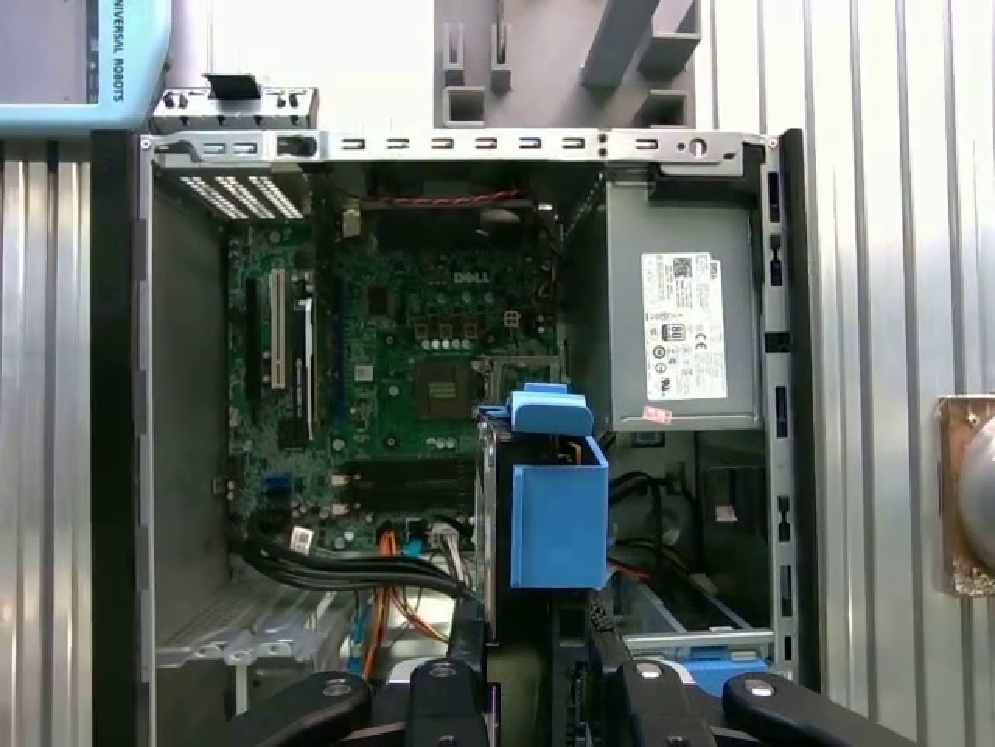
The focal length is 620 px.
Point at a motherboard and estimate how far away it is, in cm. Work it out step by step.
Location: (375, 333)
Edges: (229, 379), (525, 381)
Apparent size = sqrt((525 - 229)**2 + (381 - 379)**2) = 296 px
Physical size ~ 21.7 cm
Depth = focal length * physical size / apparent size = 620 * 21.7 / 296 = 45.5 cm
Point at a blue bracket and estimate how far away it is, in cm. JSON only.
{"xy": [132, 27], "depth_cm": 43.9}
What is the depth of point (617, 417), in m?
0.321
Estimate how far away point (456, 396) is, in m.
0.455
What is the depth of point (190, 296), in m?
0.398
